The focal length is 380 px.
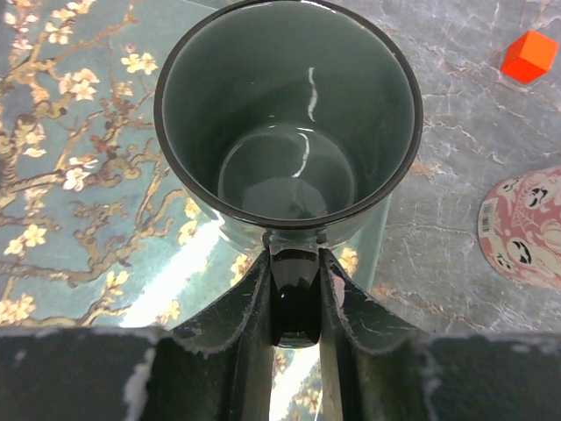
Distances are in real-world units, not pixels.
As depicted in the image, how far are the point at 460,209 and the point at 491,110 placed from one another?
0.084m

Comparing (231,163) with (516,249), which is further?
(516,249)

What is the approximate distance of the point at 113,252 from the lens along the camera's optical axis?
265 mm

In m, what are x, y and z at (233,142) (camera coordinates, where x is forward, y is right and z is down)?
(0.178, -0.022, -0.032)

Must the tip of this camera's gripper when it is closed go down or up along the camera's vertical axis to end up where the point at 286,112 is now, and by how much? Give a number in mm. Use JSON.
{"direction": "up", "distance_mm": 64}

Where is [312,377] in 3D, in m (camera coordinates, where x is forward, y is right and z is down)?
(0.047, 0.004, 0.021)

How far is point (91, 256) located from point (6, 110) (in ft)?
0.384

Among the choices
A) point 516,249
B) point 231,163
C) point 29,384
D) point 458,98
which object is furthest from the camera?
point 458,98

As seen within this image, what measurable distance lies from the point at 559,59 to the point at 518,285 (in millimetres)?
189

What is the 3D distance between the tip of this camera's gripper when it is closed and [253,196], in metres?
0.038

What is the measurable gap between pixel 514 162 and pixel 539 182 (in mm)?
64

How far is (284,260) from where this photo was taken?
128mm

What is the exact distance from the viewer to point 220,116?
0.535 ft

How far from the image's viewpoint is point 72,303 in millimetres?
261

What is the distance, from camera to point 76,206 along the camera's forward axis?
0.266m

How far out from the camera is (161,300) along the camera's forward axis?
0.263m

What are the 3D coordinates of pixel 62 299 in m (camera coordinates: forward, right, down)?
(0.261, -0.146, 0.060)

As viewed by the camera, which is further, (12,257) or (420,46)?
(420,46)

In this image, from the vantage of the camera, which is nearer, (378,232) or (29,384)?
(29,384)

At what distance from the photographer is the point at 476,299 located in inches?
11.02

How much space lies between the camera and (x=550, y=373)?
1.21 inches

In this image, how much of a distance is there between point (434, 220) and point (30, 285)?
0.289m

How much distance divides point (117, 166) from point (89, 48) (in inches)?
3.44

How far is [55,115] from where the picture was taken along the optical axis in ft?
0.888

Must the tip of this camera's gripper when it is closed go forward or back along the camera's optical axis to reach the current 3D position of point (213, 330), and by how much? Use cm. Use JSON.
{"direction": "back", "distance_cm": 7.1}

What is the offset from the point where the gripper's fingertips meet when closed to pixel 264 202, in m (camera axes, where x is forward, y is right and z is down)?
(0.019, -0.013, -0.023)

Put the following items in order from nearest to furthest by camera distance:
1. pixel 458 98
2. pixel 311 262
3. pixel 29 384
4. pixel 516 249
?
pixel 29 384 < pixel 311 262 < pixel 516 249 < pixel 458 98
